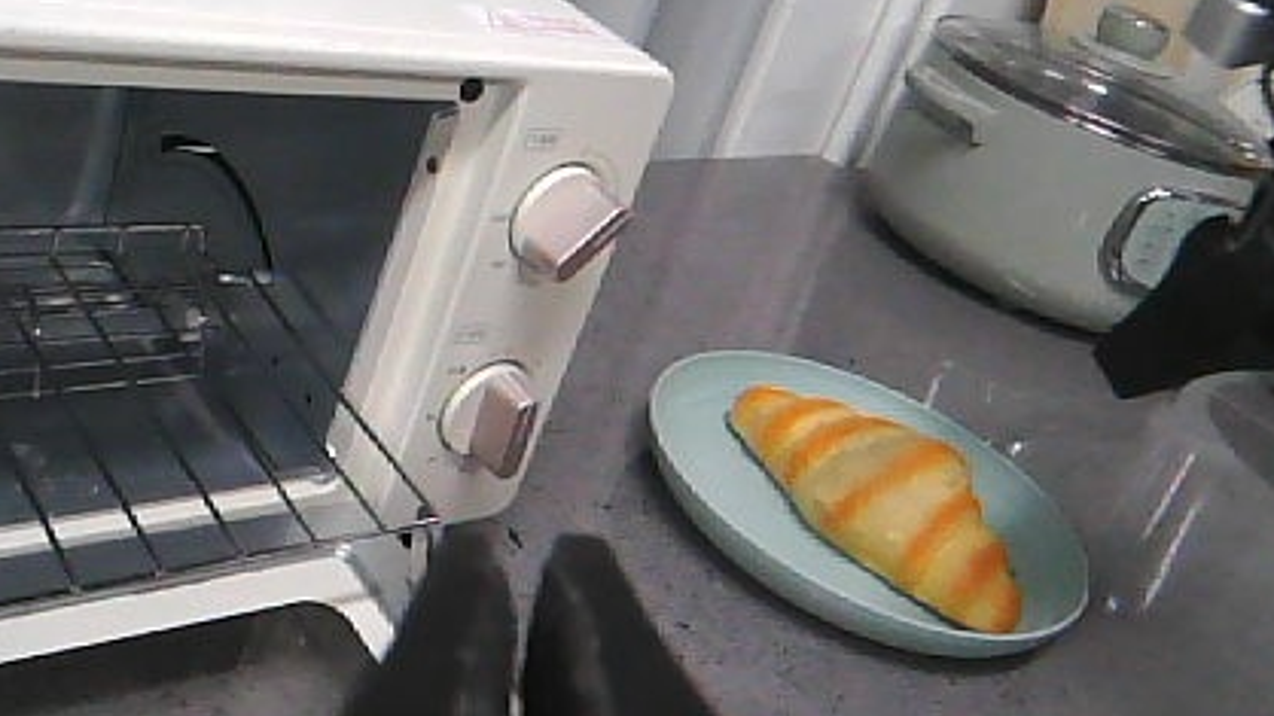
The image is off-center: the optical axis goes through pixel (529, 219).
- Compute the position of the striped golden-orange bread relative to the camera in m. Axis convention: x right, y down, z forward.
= (0.147, 0.112, 0.617)
